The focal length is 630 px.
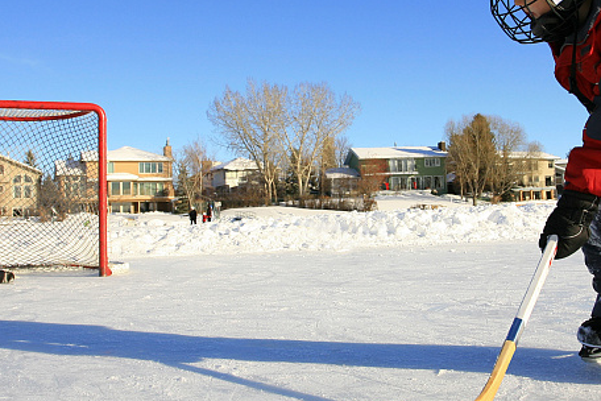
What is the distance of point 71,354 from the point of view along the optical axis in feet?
7.60

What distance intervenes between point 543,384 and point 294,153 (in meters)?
34.5

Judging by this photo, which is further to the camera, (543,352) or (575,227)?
(543,352)

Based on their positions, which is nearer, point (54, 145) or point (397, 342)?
point (397, 342)

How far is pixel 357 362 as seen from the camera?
210 cm

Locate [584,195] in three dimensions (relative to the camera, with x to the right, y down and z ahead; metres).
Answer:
(0.73, -0.01, 1.63)

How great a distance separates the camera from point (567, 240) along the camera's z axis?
1640 millimetres

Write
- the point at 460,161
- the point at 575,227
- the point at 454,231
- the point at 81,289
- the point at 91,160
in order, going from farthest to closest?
the point at 460,161 > the point at 454,231 > the point at 91,160 > the point at 81,289 > the point at 575,227

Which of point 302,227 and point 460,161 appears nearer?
point 302,227

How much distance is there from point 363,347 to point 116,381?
0.88 metres

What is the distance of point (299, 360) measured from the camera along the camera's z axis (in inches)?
83.7

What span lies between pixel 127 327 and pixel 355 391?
4.63 feet

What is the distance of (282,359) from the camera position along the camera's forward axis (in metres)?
2.15

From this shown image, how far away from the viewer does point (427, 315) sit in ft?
9.52

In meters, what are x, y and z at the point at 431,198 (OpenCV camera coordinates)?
(8.50, -0.13, 41.00)

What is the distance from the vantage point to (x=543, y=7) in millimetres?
1802

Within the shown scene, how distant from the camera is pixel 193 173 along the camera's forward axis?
44.7m

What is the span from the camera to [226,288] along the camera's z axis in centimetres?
405

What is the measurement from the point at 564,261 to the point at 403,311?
9.08ft

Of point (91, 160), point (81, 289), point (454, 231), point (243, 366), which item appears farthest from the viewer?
point (454, 231)

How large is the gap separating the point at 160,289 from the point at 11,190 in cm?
415

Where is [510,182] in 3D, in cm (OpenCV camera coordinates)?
(1450, -124, 4372)

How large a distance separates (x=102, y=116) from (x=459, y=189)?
43.6 metres
